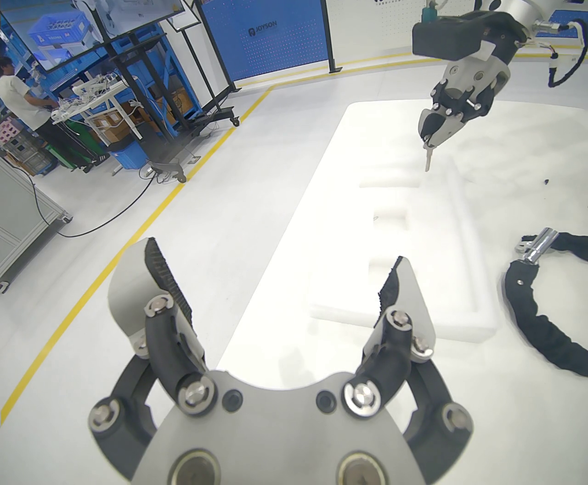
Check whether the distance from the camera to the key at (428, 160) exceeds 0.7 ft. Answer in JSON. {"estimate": true}
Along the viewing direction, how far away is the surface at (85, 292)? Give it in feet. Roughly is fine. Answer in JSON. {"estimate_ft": 5}
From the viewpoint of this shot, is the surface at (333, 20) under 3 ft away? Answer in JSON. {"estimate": false}
